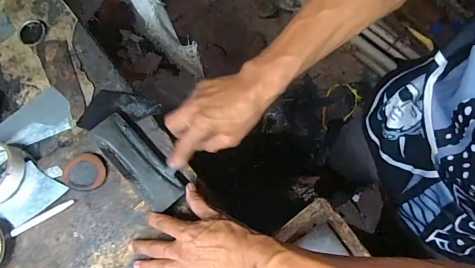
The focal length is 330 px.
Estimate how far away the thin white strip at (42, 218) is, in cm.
44.6
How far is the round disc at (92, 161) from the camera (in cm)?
45.5
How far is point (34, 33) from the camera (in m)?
0.531
